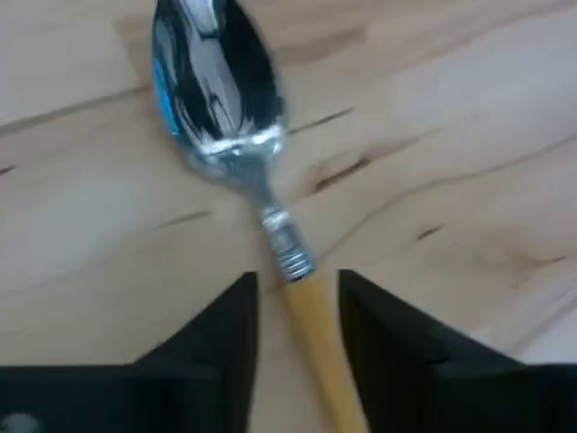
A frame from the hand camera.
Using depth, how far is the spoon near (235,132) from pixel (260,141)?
0.9 cm
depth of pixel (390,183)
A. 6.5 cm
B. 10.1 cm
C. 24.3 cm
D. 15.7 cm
D
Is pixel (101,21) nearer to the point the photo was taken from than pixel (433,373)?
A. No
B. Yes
A
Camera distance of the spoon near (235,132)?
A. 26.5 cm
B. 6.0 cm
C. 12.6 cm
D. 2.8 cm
C
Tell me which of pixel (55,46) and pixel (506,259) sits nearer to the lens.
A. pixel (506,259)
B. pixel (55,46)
B
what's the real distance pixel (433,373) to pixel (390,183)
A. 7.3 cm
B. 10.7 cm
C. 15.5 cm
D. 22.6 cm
B
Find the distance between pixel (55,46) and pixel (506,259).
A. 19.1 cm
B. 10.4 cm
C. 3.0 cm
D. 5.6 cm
A
